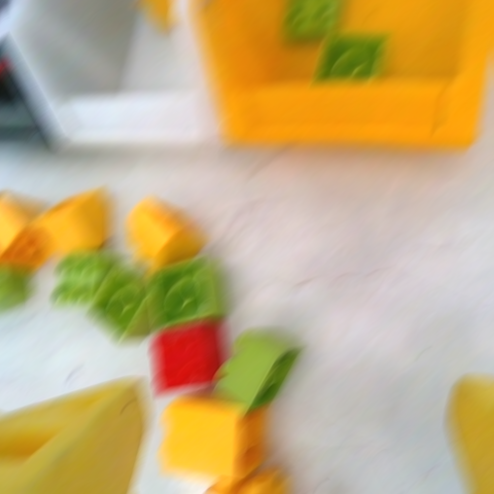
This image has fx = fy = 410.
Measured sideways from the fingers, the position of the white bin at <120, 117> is 3.8 inches left.
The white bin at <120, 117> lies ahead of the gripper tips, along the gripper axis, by 6.6 inches.
